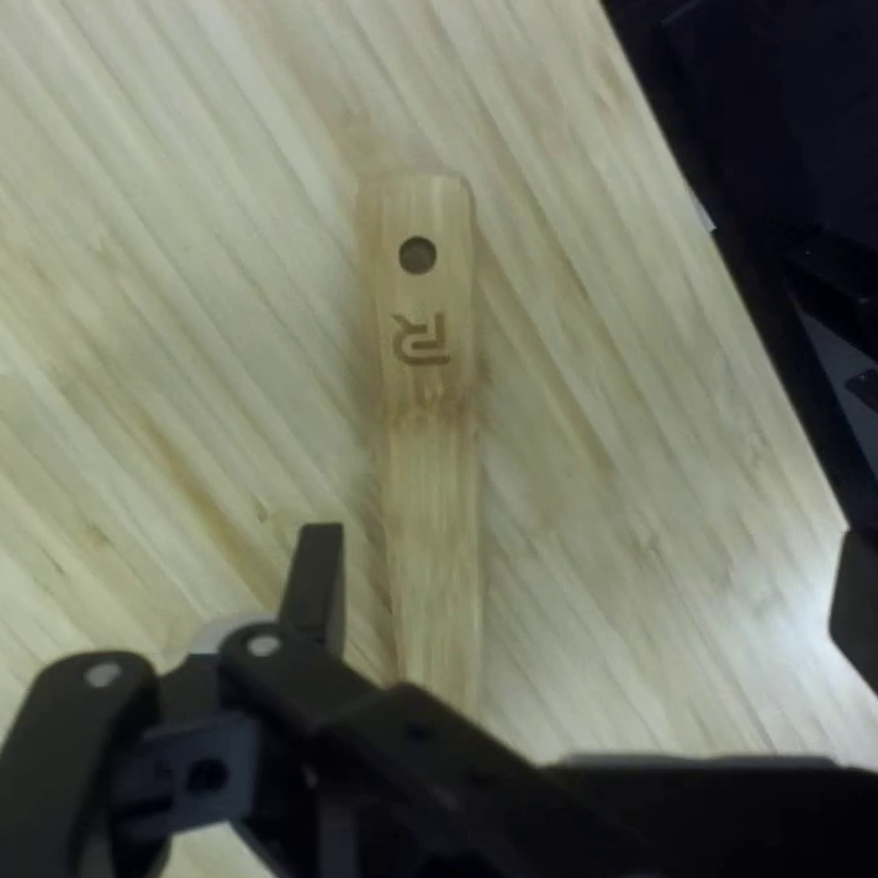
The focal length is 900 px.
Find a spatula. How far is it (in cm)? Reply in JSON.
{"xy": [429, 456], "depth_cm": 20.4}
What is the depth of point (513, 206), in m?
0.190
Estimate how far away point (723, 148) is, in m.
0.987
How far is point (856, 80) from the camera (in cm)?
96.2
